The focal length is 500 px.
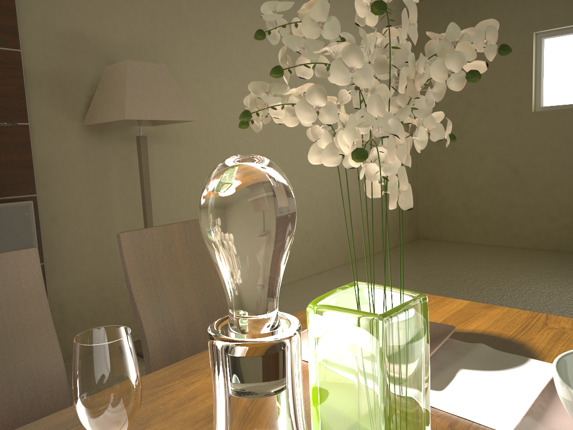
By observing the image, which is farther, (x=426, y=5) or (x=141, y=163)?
(x=426, y=5)

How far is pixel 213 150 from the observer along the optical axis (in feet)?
12.8

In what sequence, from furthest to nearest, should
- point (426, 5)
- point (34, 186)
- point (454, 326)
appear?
point (426, 5) → point (34, 186) → point (454, 326)

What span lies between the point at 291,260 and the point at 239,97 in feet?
5.15

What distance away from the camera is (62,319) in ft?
10.0

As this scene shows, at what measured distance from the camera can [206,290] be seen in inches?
62.4

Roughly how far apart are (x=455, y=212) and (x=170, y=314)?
17.5 ft

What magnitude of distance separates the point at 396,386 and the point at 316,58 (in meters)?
0.37

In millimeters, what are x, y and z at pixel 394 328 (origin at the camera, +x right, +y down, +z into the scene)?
(120, 126, 553)

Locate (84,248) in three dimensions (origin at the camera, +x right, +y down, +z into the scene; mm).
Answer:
(-1282, 214, 3144)

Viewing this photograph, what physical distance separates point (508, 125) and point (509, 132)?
0.08m

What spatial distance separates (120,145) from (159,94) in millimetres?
576

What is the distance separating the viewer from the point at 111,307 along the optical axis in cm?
331

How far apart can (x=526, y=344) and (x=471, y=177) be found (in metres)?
5.27

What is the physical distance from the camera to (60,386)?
1.20 metres

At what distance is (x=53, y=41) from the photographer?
294cm

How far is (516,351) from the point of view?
1.03 metres

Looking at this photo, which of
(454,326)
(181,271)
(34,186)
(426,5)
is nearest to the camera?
(454,326)

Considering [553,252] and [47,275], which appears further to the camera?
[553,252]

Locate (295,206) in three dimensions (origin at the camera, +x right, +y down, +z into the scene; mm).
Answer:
(4, -4, 256)

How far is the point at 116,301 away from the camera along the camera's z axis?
131 inches

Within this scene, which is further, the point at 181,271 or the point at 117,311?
the point at 117,311

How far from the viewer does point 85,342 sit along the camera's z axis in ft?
1.92
